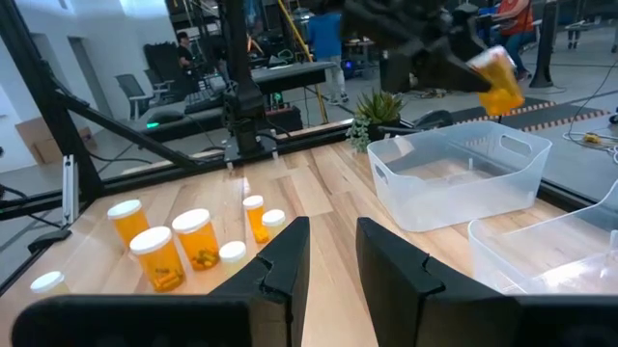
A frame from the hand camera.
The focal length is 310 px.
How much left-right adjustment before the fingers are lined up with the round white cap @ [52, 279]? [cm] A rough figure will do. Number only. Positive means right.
-27
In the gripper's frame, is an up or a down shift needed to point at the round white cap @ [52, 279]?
down
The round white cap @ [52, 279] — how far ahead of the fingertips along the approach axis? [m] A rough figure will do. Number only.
0.16
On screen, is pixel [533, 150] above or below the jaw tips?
above
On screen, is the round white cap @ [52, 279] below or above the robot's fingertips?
below
